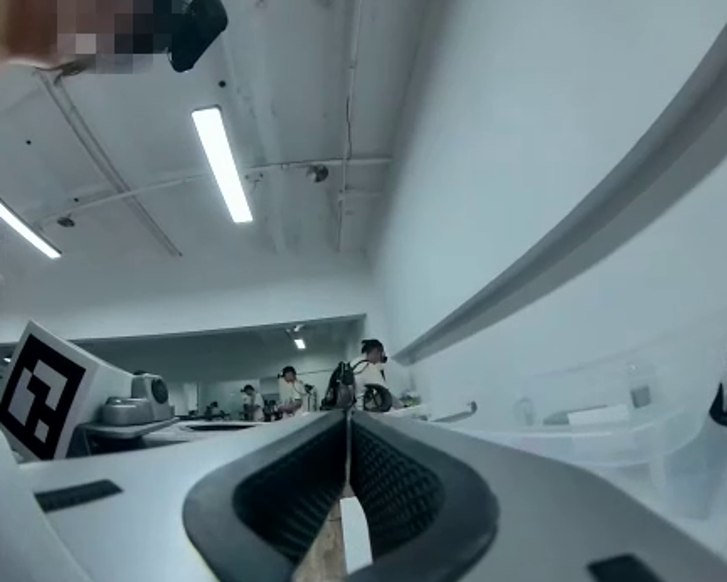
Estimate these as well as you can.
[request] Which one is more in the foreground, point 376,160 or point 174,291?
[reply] point 376,160
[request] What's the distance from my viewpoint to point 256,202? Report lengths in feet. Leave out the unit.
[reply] 9.1
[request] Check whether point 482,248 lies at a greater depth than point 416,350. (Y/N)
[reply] N.
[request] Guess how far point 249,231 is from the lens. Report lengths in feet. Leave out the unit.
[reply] 10.9
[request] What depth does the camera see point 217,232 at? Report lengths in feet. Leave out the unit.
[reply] 10.5
